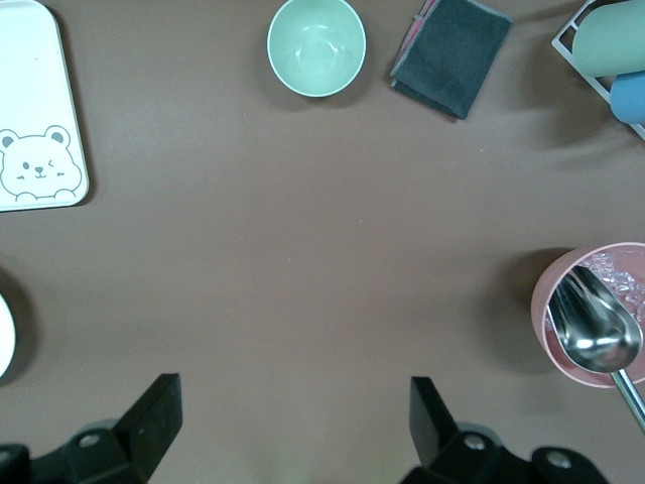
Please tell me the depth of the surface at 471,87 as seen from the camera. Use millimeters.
around 510 millimeters

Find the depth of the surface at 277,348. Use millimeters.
around 594 millimeters

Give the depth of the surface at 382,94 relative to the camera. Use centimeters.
around 52.7 centimeters

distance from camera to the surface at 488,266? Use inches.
around 22.5 inches

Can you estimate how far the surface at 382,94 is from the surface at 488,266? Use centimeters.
around 28.9 centimeters

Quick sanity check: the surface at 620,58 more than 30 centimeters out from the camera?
yes

